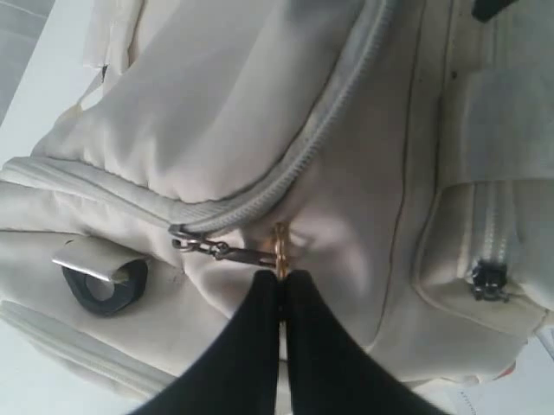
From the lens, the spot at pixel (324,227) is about 131 mm away.
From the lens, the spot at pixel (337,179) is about 132 mm away.
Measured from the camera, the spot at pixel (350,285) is 134 mm away.
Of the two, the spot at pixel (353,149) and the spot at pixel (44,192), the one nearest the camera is the spot at pixel (353,149).
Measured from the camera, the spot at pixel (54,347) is 186 mm away.
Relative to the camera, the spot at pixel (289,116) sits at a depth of 124 mm.
